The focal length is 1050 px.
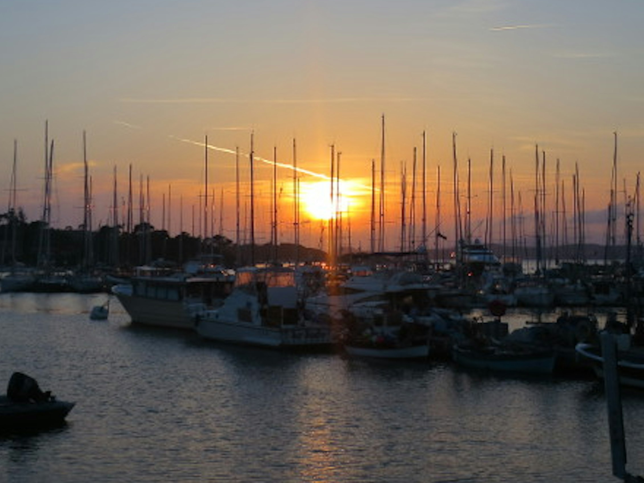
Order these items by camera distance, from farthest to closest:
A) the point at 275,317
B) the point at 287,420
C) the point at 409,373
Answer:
the point at 275,317 → the point at 409,373 → the point at 287,420

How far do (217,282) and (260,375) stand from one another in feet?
86.5

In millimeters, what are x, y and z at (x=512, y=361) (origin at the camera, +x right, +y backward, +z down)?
(8071, -44640, 5072)

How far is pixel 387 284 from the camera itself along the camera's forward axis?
7156cm

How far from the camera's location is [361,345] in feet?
168

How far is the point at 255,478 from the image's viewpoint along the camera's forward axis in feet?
76.6

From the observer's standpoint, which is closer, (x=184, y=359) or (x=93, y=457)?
(x=93, y=457)

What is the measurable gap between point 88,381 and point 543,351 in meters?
18.7

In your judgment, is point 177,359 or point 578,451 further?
point 177,359

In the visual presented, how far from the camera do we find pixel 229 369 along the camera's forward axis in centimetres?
4700

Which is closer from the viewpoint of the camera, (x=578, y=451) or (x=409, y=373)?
(x=578, y=451)

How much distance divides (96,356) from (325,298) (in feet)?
62.3

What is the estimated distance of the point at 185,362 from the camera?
49678 mm

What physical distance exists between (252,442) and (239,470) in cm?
413

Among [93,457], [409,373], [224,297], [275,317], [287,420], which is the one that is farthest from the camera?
[224,297]

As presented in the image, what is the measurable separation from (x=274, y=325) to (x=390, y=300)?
51.4 ft

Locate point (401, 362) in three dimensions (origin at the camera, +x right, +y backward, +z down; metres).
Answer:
(3.71, -49.36, 5.66)

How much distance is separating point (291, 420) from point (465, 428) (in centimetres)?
537

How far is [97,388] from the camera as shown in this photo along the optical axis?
39.6 metres

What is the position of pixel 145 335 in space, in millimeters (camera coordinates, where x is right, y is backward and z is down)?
(-10995, -65614, 5864)

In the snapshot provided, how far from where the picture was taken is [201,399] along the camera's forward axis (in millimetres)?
36916

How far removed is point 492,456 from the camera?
26.7 meters

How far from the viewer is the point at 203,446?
89.7 feet
